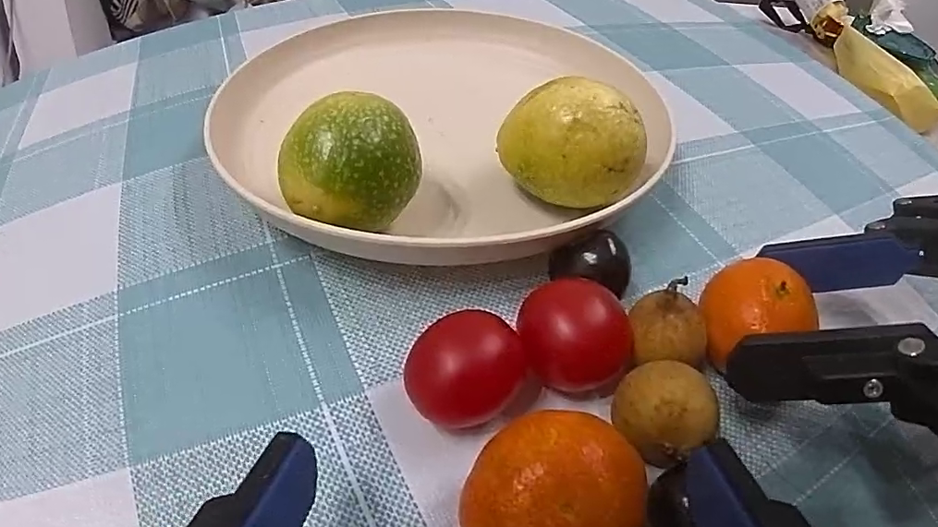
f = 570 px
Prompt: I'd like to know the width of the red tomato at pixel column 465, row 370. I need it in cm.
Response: 3.1

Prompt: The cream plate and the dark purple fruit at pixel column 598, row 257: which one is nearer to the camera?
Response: dark purple fruit

